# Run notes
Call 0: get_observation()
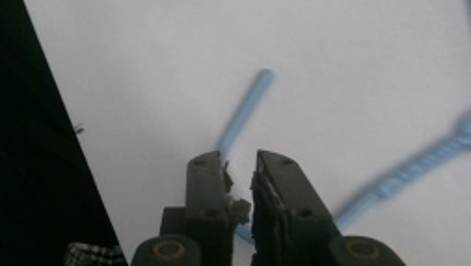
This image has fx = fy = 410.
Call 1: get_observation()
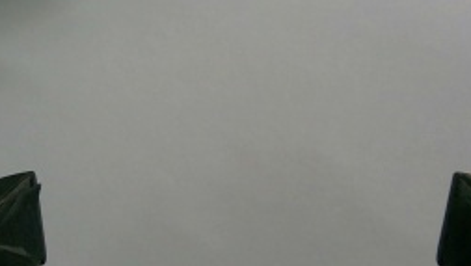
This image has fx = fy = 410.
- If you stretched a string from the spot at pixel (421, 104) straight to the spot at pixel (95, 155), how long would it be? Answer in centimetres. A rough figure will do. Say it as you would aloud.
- Twenty-one centimetres.
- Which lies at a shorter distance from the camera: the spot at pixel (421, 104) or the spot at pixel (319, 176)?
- The spot at pixel (319, 176).
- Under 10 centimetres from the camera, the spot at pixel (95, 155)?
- Nope.
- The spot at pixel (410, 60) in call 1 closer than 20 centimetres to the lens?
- Nope.
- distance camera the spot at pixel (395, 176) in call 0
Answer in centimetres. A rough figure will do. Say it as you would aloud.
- Fourteen centimetres.
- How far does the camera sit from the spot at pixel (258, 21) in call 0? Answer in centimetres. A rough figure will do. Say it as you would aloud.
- Fifteen centimetres.
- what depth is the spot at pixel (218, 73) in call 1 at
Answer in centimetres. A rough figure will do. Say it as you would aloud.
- Twenty-nine centimetres.
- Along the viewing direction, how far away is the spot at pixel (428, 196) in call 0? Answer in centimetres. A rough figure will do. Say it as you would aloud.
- Fourteen centimetres.
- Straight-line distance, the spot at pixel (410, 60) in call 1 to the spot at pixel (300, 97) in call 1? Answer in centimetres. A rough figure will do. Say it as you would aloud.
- Nine centimetres.
